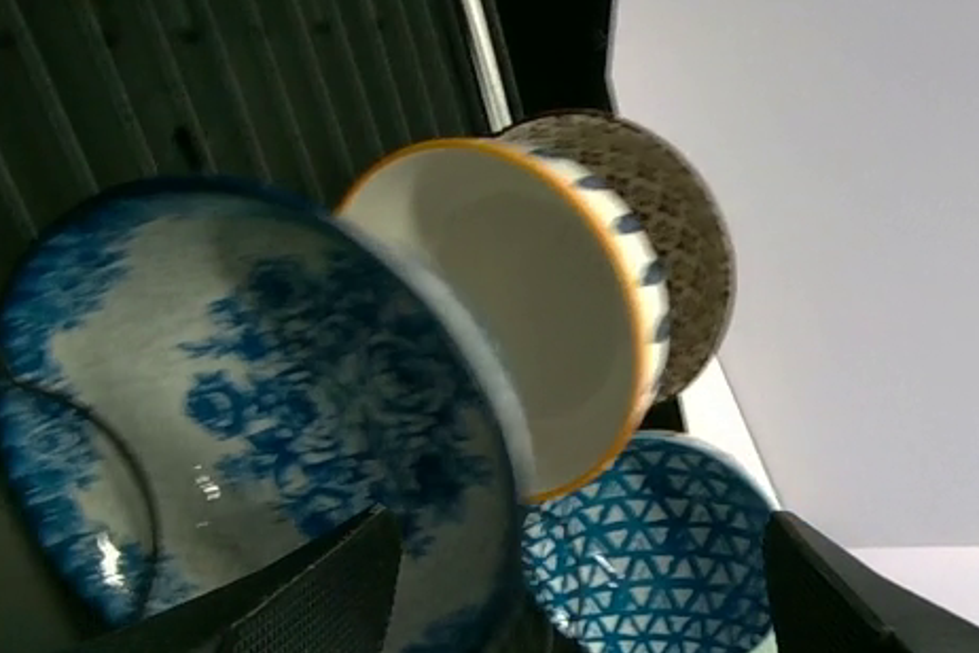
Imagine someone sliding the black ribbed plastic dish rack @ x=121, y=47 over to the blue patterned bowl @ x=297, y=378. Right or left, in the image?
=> Right.
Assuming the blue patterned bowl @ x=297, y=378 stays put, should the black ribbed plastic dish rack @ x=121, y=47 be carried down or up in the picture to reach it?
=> Down.
